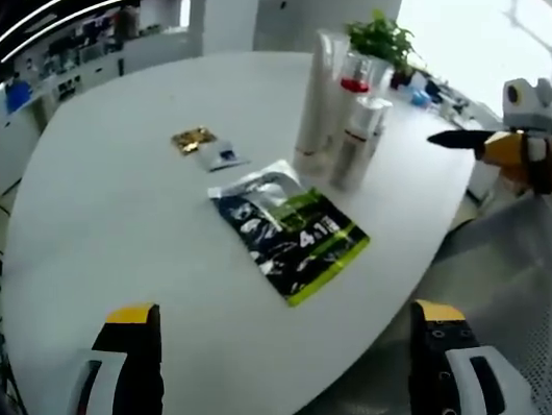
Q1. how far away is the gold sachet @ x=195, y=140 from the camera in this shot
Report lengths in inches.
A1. 12.8

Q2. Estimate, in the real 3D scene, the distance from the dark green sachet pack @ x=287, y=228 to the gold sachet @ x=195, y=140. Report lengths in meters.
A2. 0.217

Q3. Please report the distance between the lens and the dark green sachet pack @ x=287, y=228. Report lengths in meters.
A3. 0.226

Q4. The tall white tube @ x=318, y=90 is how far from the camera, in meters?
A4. 0.207

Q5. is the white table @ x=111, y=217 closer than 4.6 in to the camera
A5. no

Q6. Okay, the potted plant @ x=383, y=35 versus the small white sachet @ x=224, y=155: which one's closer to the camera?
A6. small white sachet

